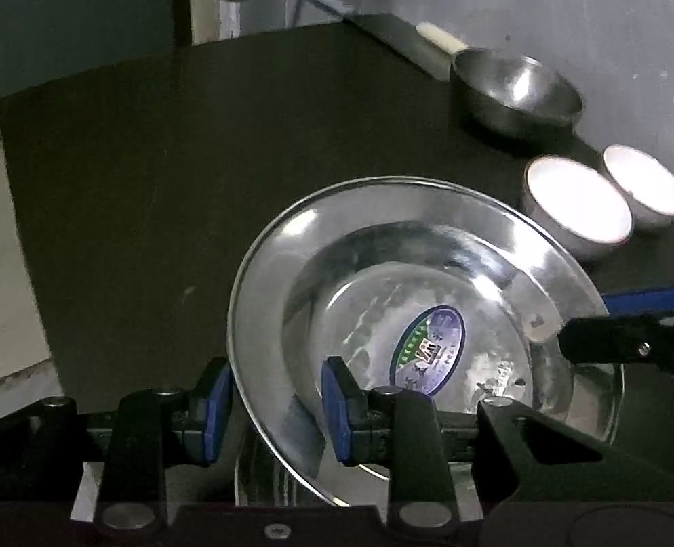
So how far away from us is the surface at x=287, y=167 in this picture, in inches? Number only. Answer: 14.0
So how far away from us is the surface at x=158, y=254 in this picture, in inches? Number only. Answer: 11.3
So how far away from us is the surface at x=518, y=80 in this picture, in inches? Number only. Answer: 17.1
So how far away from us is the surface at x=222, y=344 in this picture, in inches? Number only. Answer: 9.9
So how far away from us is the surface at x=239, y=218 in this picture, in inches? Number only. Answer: 12.4
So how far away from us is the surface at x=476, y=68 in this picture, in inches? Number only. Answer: 16.8
